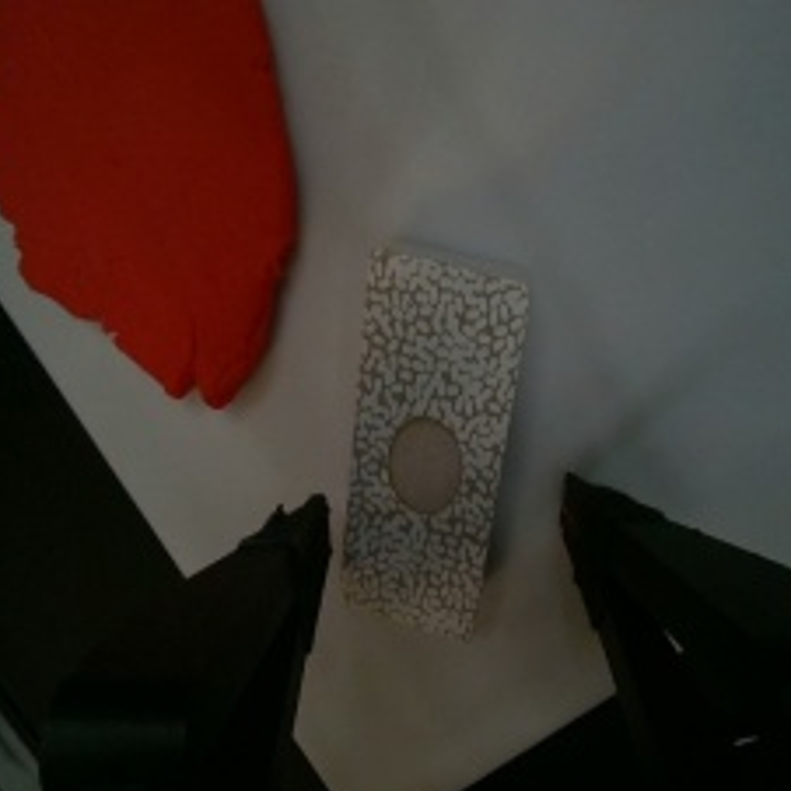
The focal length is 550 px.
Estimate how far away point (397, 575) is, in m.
0.143
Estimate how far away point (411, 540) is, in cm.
14.0
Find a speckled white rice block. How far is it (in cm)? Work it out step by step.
Pixel: (428, 439)
Edges: (356, 434), (502, 449)
Apparent span = sqrt((502 - 356)^2 + (449 - 434)^2) = 147 px
Physical span: about 3.6 cm
Depth = focal length * physical span / apparent span = 550 * 3.6 / 147 = 13.5 cm
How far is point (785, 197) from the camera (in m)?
0.120
